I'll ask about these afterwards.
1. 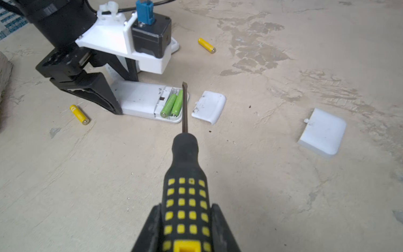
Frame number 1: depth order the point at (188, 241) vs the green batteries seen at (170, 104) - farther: the green batteries seen at (170, 104)
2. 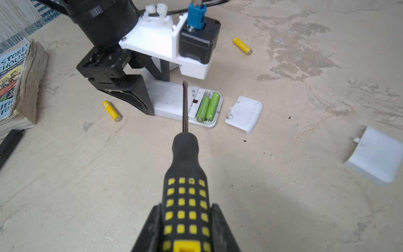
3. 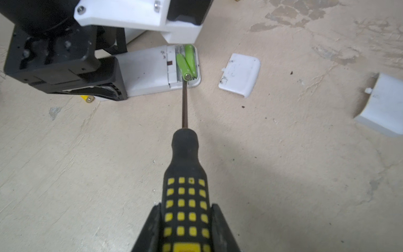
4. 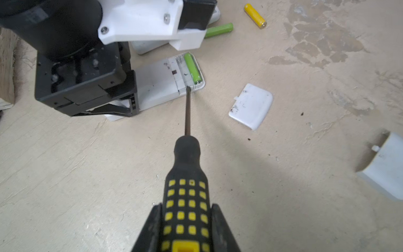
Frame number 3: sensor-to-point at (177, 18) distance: 12.9 centimetres
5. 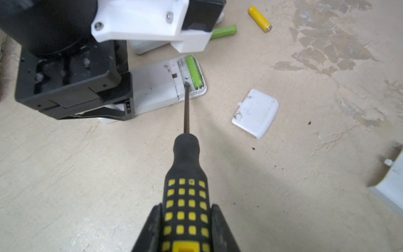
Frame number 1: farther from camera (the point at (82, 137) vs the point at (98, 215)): the point at (82, 137)
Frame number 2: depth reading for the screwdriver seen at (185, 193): 8.1 centimetres
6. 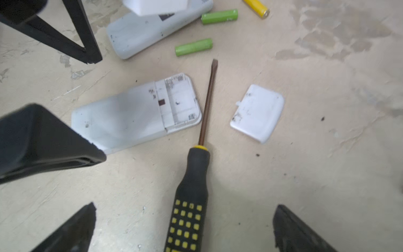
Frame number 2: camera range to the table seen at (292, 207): 19.3 centimetres
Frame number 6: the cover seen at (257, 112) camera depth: 17.3 centimetres
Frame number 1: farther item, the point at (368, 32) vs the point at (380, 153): the point at (368, 32)
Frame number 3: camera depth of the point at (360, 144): 18.1 centimetres
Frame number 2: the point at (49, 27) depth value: 42.9 centimetres
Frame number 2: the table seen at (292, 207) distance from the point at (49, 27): 63.0 centimetres
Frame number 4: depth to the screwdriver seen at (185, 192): 8.1 centimetres
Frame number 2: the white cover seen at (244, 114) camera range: 24.4 centimetres
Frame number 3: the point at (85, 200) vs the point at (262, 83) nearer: the point at (85, 200)
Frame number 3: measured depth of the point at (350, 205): 16.6 centimetres
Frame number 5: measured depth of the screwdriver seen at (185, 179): 8.6 centimetres
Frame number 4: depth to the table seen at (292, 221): 18.3 centimetres
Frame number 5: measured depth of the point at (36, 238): 16.4 centimetres
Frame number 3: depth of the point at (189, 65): 20.1 centimetres
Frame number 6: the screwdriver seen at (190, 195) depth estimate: 13.5 centimetres
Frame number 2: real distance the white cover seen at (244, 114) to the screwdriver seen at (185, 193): 18.0 centimetres
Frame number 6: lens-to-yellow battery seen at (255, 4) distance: 21.5 centimetres
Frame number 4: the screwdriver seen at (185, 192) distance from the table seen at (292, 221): 14.7 centimetres
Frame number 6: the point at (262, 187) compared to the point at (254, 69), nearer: the point at (262, 187)
